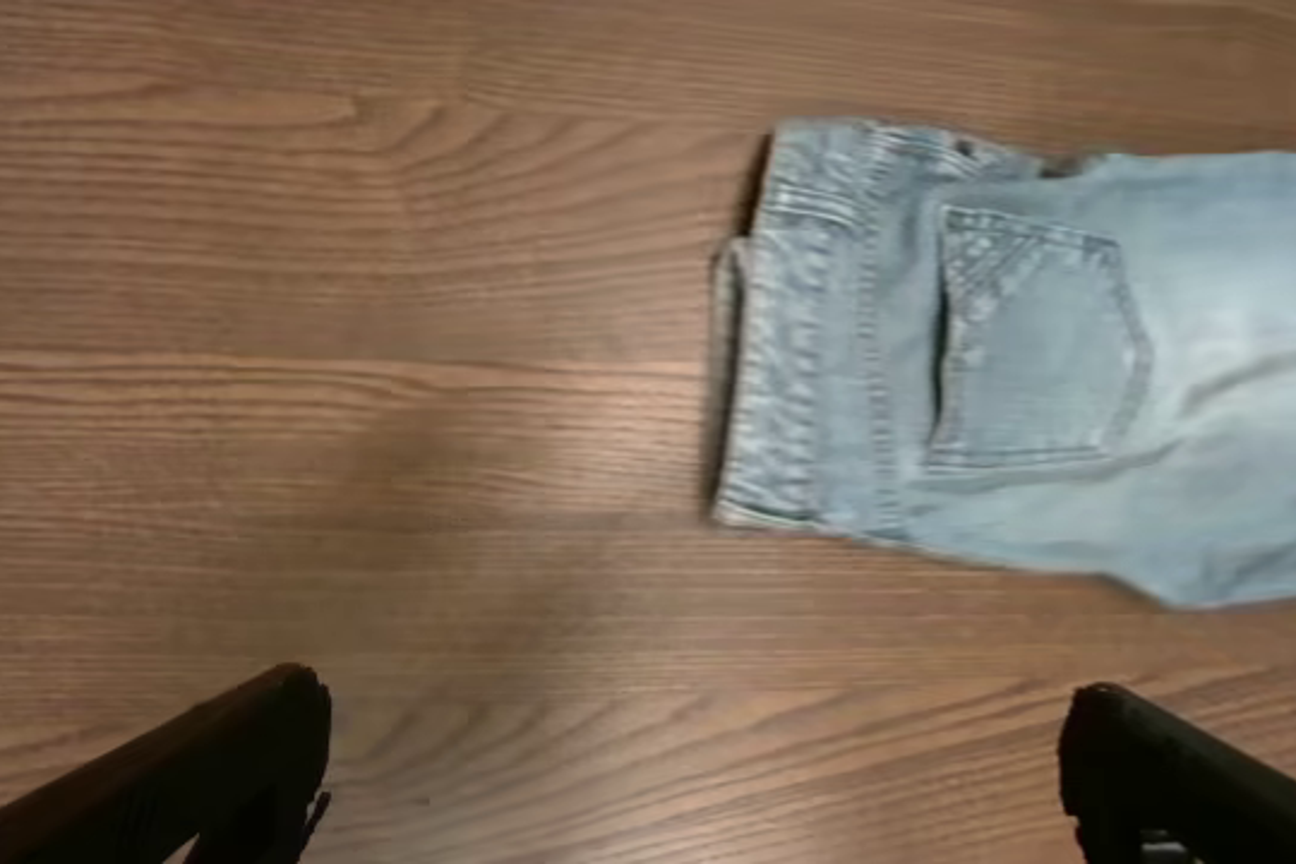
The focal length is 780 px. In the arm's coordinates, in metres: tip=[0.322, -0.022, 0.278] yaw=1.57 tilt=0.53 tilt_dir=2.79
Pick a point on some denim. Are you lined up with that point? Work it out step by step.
Denim: at (1100, 363)
Spot straight below the gripper: (582, 525)
Gap right in the image ≈ 0.268 m
Gap up in the image ≈ 0.086 m
Image right, in the arm's axes = (cos(yaw), sin(yaw)) = (cos(1.57), sin(1.57)) = (0.001, 1.000)
Image up, in the arm's axes = (-sin(yaw), cos(yaw)) = (-1.000, 0.001)
Move = gap right × image right + gap up × image up = 0.268 × (0.001, 1.000) + 0.086 × (-1.000, 0.001) = (-0.086, 0.268) m
Goal = tip + move = (0.322, -0.022) + (-0.086, 0.268) = (0.236, 0.246) m
Length of the move = √((-0.086)² + 0.268²) = 0.281 m
Lined up (within 0.02 m)? 0.281 ≥ 0.02, so no
